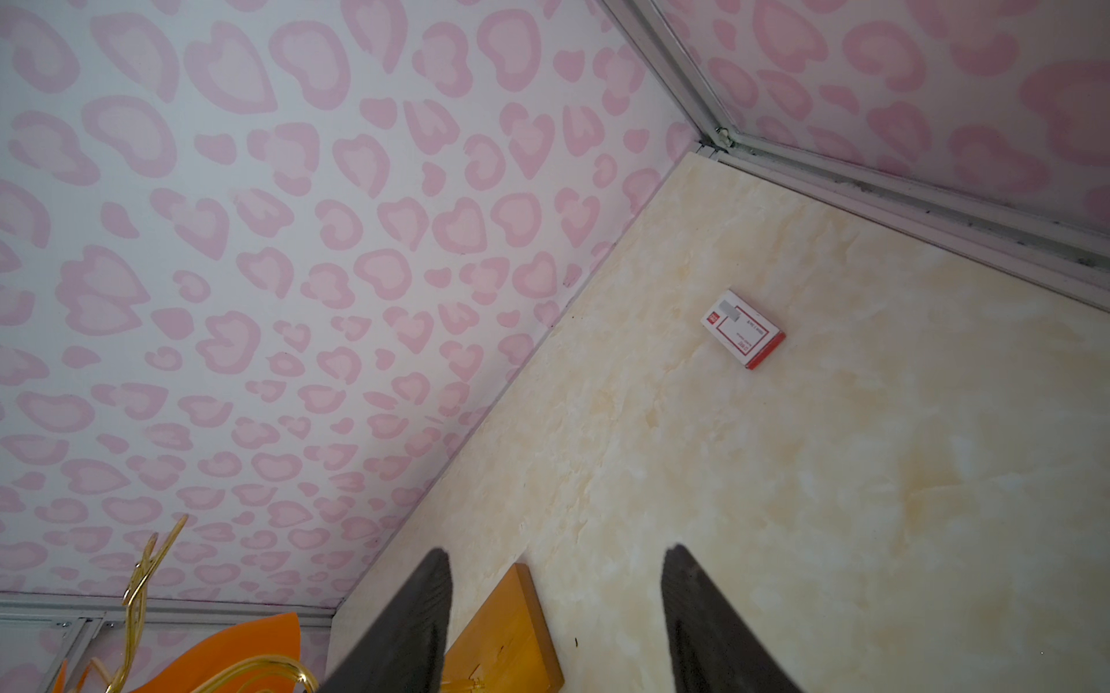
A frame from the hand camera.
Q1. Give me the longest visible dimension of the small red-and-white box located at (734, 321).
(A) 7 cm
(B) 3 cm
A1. A

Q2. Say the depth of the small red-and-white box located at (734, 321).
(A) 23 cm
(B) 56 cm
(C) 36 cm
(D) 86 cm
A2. C

